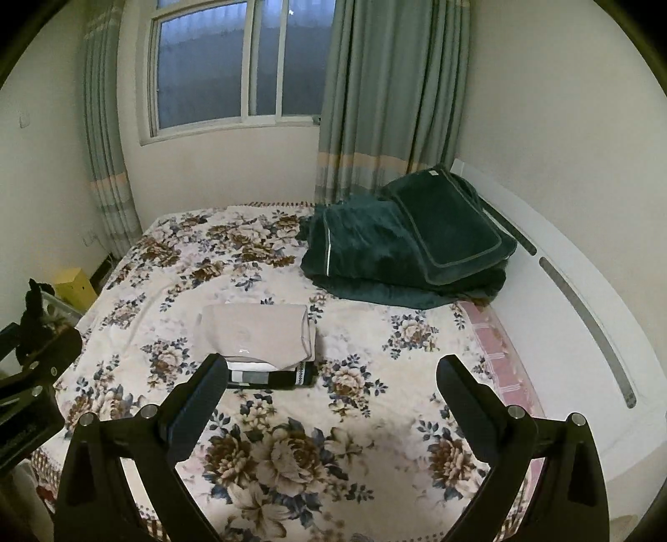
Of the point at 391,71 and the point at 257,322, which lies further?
the point at 391,71

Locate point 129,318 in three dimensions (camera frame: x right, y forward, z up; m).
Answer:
(-0.750, 0.740, -0.137)

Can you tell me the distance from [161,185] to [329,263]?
1.49 metres

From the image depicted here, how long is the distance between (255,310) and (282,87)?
4.733 ft

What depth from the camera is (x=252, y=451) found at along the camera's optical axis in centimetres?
50.3

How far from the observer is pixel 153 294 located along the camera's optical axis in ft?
2.78

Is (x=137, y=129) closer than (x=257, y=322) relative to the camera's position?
No

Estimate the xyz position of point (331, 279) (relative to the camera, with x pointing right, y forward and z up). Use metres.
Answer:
(0.002, 0.927, 0.007)

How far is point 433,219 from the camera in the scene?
916 millimetres

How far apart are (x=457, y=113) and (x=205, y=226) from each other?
1616 mm

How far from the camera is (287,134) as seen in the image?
1368mm

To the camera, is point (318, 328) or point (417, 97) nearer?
point (318, 328)

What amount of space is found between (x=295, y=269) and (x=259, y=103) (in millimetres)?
1194

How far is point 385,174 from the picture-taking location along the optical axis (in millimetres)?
1510

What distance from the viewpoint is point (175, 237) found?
1.16 meters

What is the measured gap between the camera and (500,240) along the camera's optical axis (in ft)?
2.58

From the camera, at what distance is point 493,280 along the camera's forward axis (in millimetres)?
849

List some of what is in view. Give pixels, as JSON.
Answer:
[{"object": "white headboard", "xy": [584, 300]}]
